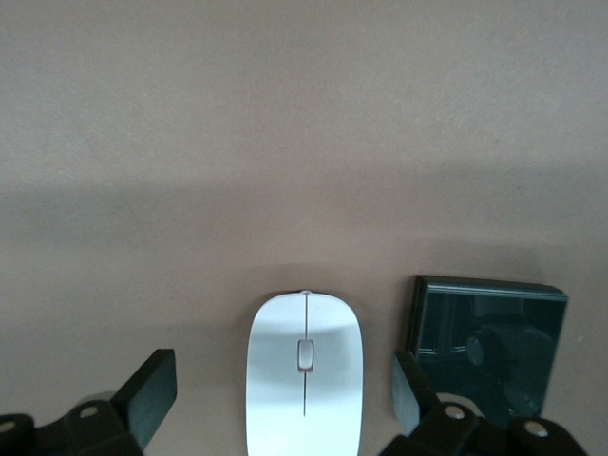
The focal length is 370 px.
distance between the mouse seen at (304, 374) and the phone seen at (487, 350) - 9.1 cm.
3D distance between the point at (325, 425) and the point at (541, 234) - 14.1 cm.
the point at (90, 426) depth from viewpoint - 9.8 cm.
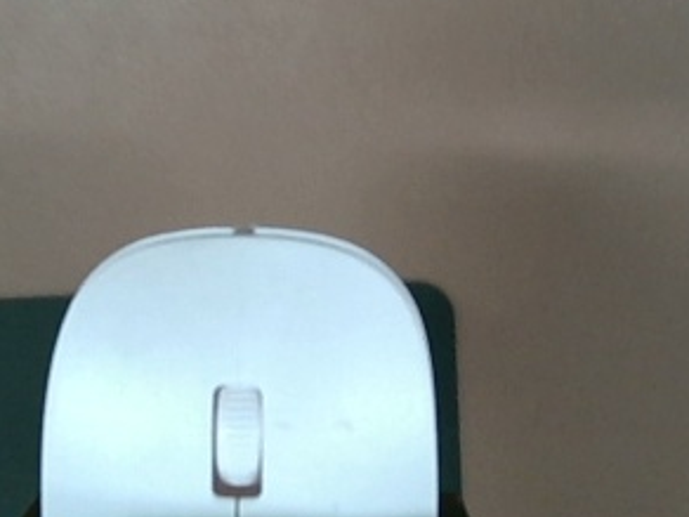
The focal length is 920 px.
distance between the point at (480, 38) and the white mouse seen at (241, 447) - 16.2 cm.
3D distance between the point at (27, 461) and the point at (397, 3) - 18.7 cm.
the white mouse seen at (241, 447) depth from viewpoint - 12.6 cm.
